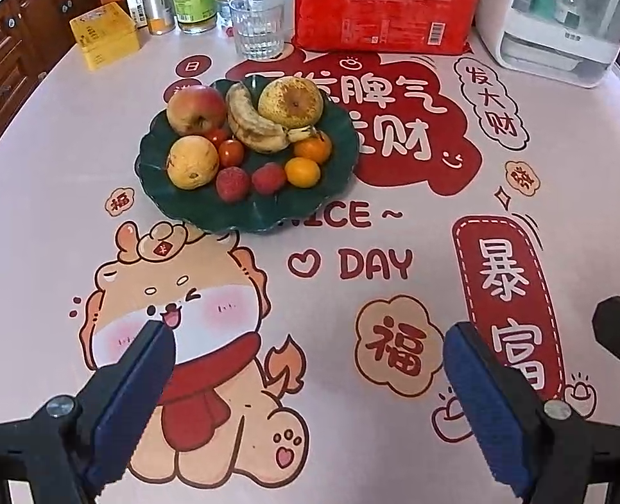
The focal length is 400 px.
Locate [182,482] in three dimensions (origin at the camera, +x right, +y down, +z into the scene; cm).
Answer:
(-9.7, 18.1, 25.8)

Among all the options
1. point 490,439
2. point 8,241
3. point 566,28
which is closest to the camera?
point 490,439

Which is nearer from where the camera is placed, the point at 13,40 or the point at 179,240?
the point at 179,240

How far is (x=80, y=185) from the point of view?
406mm

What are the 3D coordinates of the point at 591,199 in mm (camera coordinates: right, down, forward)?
(364, -61, 412)

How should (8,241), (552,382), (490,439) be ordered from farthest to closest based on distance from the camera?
(8,241) > (552,382) > (490,439)

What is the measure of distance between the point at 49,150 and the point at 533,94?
72.9 cm

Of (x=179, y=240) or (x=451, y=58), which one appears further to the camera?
(x=451, y=58)

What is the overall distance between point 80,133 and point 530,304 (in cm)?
58.1

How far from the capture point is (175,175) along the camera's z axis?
36.7 cm

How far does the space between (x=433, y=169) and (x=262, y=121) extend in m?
0.199

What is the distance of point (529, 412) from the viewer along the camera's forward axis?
7.3 centimetres

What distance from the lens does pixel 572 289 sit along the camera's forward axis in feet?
1.140

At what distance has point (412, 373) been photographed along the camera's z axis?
1.013 ft

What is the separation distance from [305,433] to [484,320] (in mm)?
186

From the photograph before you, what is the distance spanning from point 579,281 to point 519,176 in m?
0.148

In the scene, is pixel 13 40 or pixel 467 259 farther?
pixel 13 40

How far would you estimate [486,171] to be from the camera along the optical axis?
42.9 centimetres

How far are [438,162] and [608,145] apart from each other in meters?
0.325

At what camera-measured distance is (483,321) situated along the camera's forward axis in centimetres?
33.3

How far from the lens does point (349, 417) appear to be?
0.291m

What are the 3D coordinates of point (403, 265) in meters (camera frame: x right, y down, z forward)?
(0.087, 0.013, 0.363)

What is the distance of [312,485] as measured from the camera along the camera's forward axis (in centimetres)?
26.2
